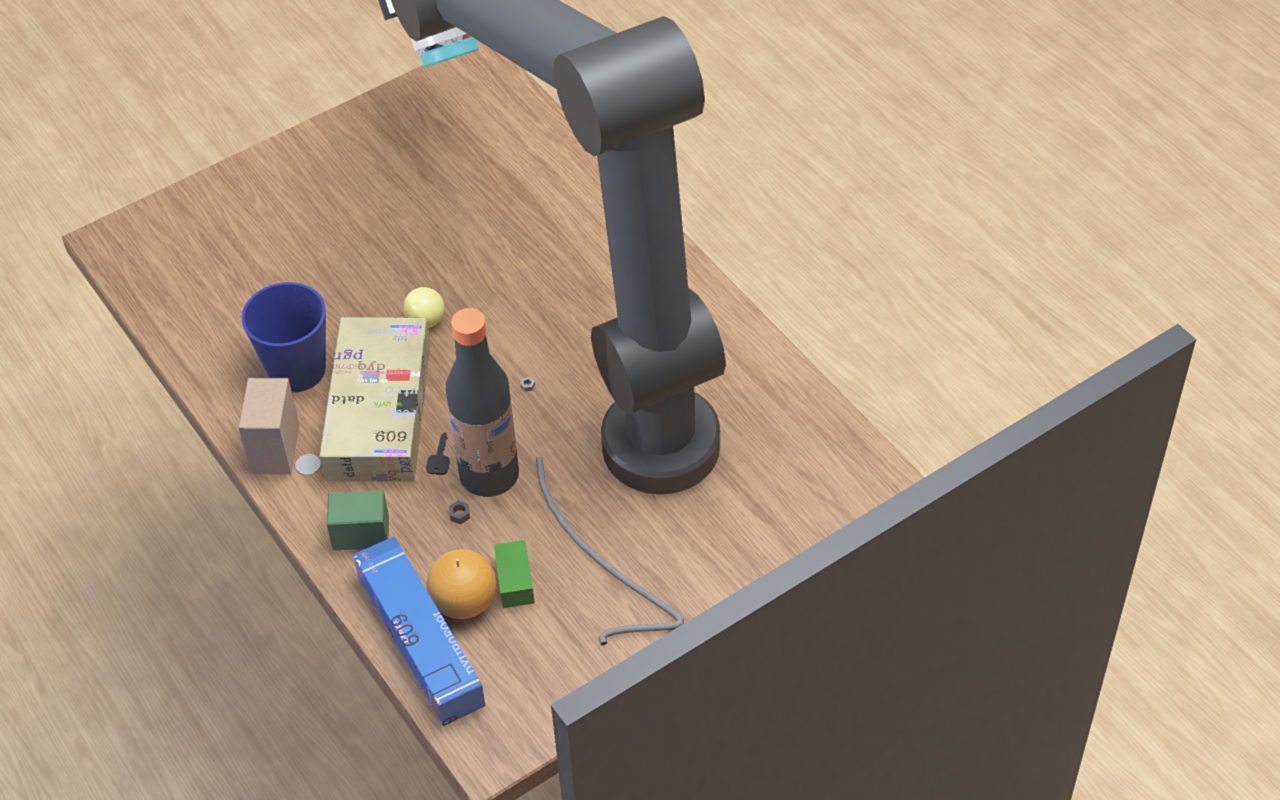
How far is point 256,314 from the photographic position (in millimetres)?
2169

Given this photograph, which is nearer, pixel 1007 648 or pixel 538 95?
pixel 1007 648

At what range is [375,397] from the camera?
2134mm

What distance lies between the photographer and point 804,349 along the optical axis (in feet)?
10.033

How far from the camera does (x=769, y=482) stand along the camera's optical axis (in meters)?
2.107

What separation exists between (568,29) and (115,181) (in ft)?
5.444

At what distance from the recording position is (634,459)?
208.5 centimetres

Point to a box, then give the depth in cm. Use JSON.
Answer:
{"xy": [376, 400], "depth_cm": 213.1}

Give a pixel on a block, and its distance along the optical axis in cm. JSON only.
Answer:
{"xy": [514, 574], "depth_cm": 201.6}

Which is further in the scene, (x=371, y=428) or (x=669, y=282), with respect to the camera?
(x=371, y=428)

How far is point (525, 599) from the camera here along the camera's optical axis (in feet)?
6.620

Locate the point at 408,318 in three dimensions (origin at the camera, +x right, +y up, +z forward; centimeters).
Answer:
(-23.8, 8.4, 219.7)

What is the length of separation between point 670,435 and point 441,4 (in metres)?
0.462

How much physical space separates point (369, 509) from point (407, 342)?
0.697 feet

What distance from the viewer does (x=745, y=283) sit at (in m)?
3.140

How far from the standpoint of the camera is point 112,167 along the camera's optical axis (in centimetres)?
332.6

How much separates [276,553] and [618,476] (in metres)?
0.900

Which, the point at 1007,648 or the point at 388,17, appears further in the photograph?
the point at 388,17

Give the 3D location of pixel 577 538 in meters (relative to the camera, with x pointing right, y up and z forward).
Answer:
(-0.060, -0.134, 2.063)
